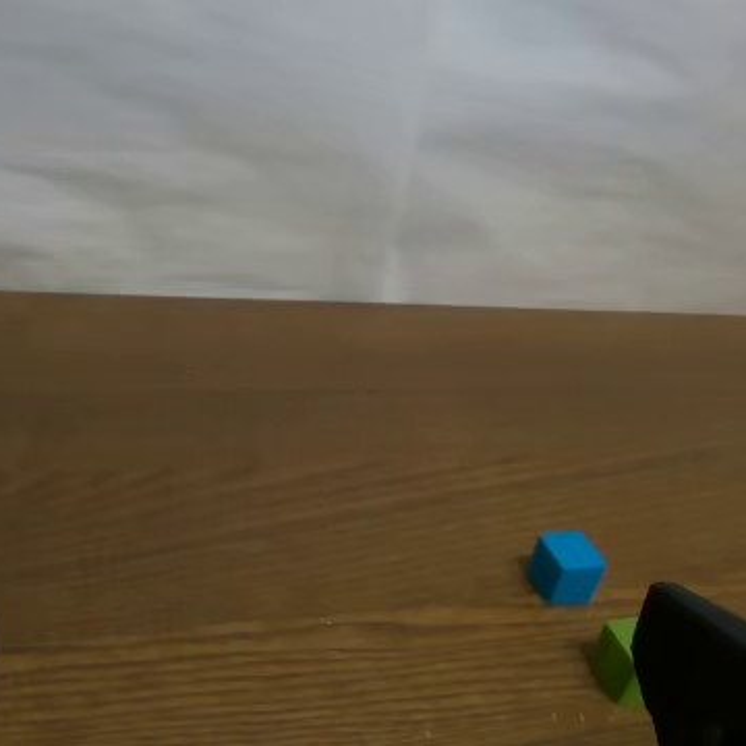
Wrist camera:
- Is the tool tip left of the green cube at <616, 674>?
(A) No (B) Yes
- B
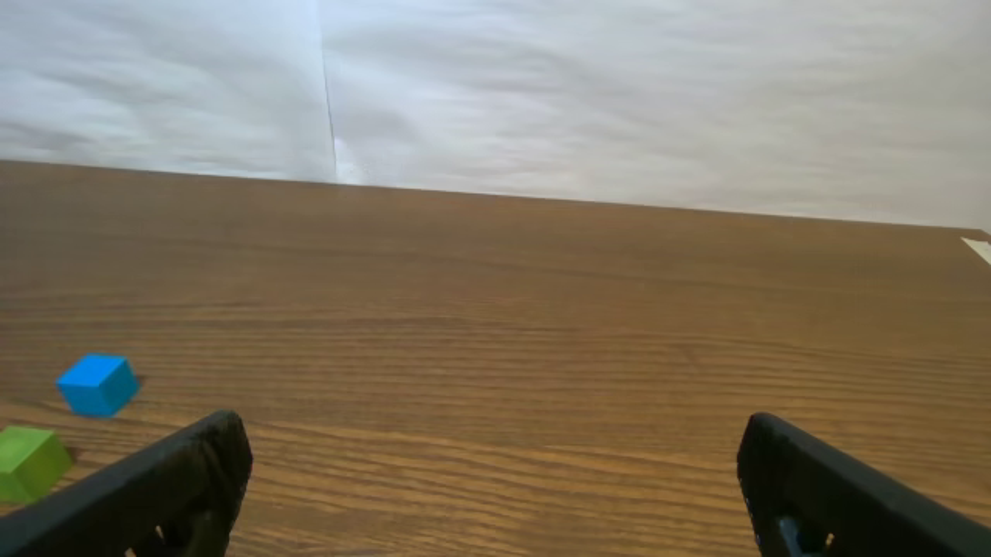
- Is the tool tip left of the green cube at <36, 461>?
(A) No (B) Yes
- A
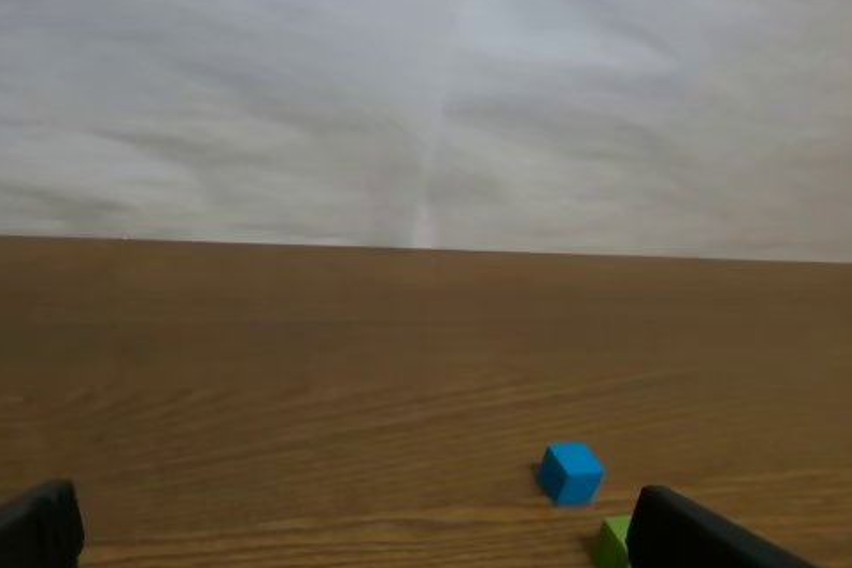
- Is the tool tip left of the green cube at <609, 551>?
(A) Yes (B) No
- A
